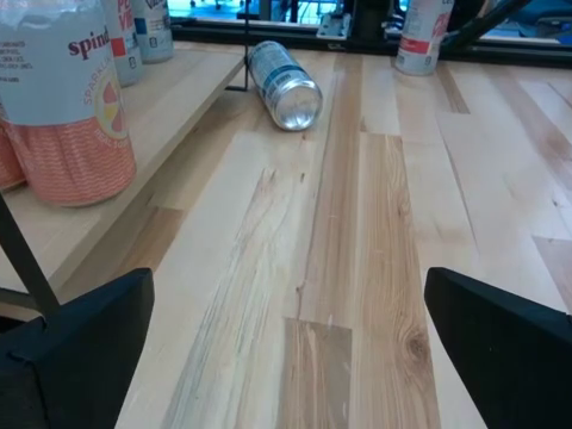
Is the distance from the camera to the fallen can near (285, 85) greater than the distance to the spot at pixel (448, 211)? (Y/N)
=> Y.
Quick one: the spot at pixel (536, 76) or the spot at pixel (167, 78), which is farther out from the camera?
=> The spot at pixel (536, 76) lies farther out.
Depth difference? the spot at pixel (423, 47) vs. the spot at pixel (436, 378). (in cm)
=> Looks like 36.6cm.
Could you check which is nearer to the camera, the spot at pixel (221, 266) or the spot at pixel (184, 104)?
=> Going with the spot at pixel (221, 266).
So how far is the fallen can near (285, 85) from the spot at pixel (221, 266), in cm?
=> About 22.7cm, straight-line.
